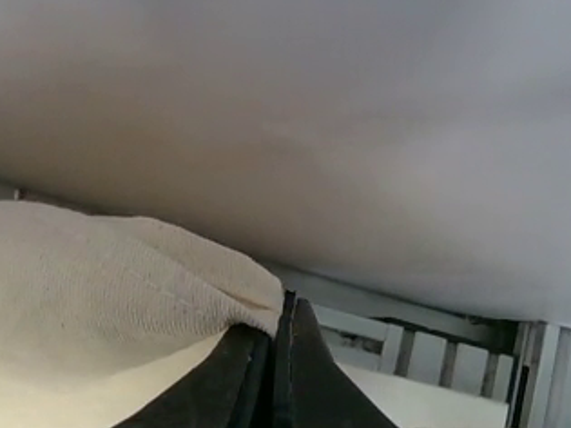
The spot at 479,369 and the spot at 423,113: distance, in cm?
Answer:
Looks like 30.2 centimetres.
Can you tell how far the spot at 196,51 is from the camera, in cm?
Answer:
Somewhere near 15.7 centimetres.
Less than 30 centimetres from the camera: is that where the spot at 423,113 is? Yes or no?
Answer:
Yes
